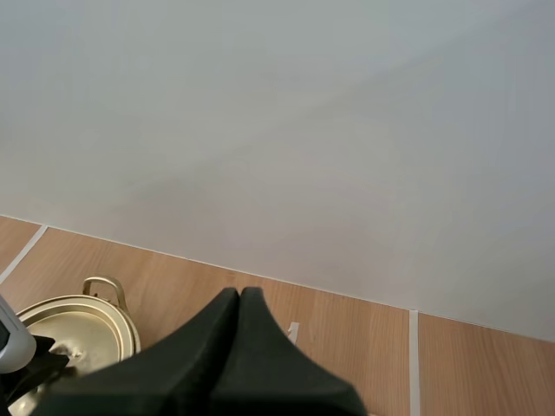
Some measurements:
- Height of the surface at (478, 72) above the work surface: 354 millimeters
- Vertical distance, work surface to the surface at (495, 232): 197 millimeters
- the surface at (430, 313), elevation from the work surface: 0 millimeters
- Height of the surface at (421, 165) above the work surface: 266 millimeters
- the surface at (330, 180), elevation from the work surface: 228 millimeters
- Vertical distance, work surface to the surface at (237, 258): 34 millimeters
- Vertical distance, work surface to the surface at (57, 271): 0 millimeters
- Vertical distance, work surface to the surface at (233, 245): 68 millimeters
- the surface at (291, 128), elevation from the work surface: 283 millimeters
